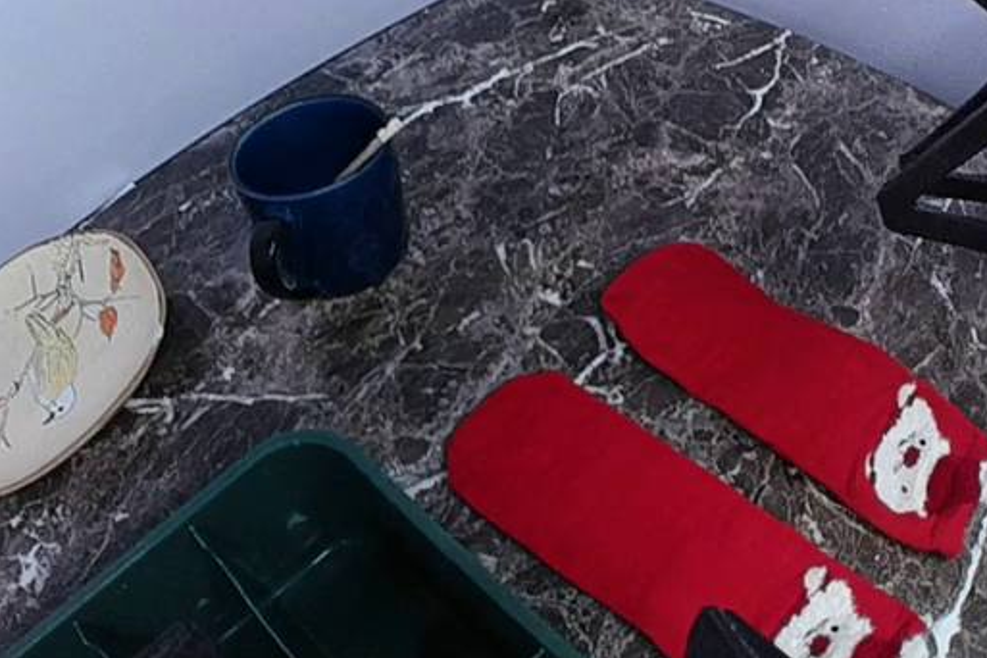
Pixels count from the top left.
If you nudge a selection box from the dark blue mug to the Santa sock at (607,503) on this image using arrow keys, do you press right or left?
Right.
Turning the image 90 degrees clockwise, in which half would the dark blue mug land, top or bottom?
Top.
